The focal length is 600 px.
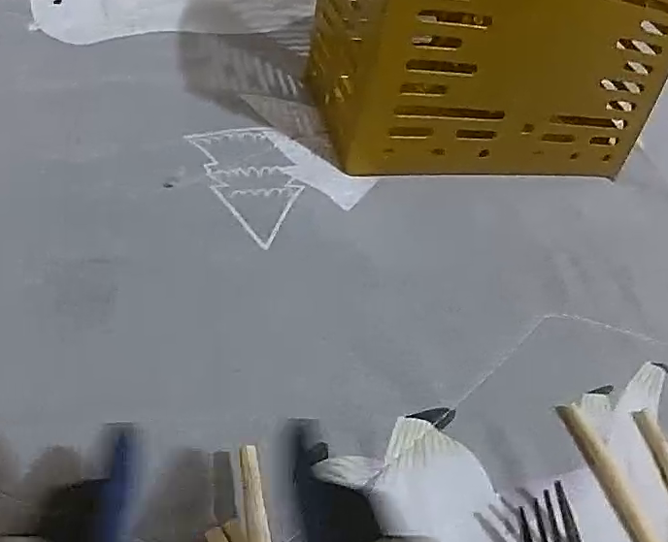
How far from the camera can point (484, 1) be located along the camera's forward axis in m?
0.193

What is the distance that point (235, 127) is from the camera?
0.799 feet

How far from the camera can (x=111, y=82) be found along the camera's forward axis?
250 mm

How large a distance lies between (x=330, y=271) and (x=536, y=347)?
0.256 feet

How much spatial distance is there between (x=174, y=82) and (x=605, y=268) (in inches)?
8.07

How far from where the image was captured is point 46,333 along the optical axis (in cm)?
16.8

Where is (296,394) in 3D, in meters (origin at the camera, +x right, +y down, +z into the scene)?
(-0.011, 0.036, 0.175)

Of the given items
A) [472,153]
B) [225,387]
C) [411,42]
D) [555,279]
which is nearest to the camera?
[225,387]

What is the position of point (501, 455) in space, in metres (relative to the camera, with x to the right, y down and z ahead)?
(0.054, 0.055, 0.175)

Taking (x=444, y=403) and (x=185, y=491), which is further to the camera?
(x=444, y=403)

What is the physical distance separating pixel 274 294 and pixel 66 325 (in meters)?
0.068

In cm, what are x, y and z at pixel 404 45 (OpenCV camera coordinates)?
(2.7, -7.9, 20.1)

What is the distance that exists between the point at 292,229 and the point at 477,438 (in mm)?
96

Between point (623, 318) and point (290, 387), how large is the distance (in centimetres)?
13.9

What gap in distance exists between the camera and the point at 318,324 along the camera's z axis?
0.630 ft

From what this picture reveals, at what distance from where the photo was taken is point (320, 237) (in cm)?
21.5

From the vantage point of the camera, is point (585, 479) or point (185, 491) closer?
point (185, 491)

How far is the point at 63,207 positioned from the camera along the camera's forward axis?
0.657 feet

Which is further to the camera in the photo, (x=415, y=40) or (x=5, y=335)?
(x=415, y=40)

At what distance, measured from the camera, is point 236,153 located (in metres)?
0.234

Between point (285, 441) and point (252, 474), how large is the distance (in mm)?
14

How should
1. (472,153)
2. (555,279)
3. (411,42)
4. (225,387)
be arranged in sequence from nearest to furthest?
1. (225,387)
2. (411,42)
3. (555,279)
4. (472,153)

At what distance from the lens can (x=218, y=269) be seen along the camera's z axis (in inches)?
7.75
